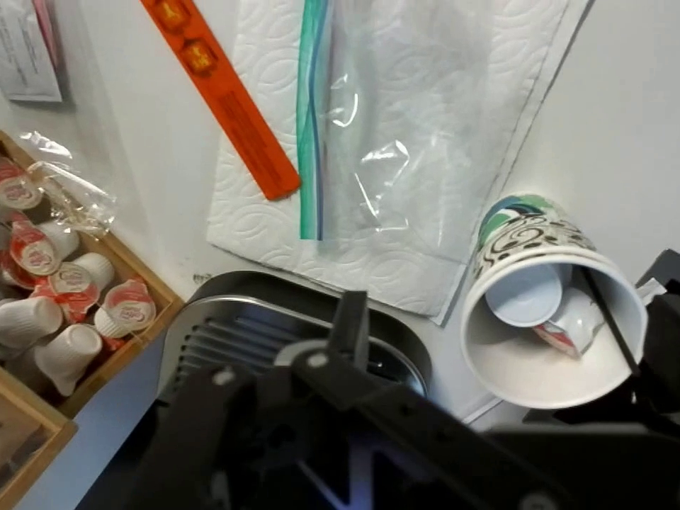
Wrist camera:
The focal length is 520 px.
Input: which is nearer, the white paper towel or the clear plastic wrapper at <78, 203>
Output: the white paper towel
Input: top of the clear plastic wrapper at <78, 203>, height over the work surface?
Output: approx. 2.1 centimeters
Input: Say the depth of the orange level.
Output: approx. 30.9 centimeters
